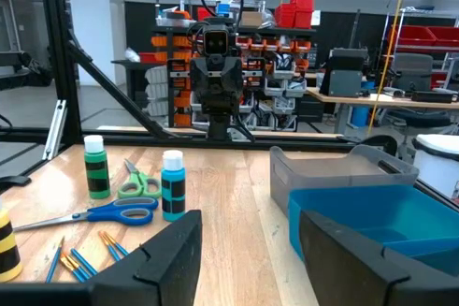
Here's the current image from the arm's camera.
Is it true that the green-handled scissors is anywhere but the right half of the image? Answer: yes
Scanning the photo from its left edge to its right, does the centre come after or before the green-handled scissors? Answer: after
